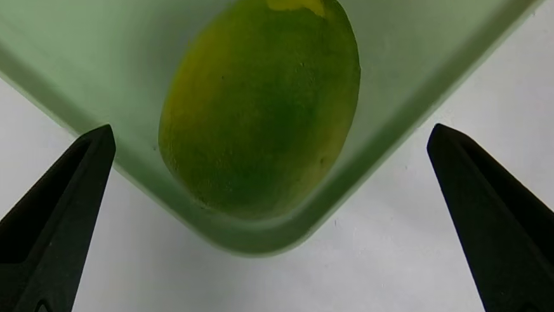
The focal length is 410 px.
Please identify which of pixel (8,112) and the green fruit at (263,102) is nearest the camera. the green fruit at (263,102)
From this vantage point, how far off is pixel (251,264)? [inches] about 8.0 inches
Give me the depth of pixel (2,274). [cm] about 7.0 centimeters
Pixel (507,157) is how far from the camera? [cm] about 19.6 centimeters
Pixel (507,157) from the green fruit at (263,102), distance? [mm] about 133 millimeters
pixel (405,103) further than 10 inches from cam no
